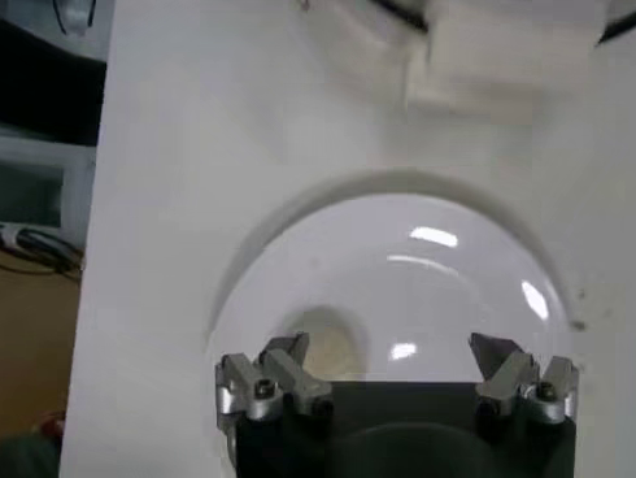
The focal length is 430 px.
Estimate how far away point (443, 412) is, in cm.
14.6
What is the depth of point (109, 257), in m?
0.352
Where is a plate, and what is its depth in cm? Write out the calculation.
Position in the image: (392, 273)
Edge pixels: (235, 287), (553, 287)
Span in pixels = 553 - 235 = 318 px
Actual span: about 27.2 cm
Distance = focal length * actual span / span in pixels = 430 * 27.2 / 318 = 36.8 cm
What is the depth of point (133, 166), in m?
0.356
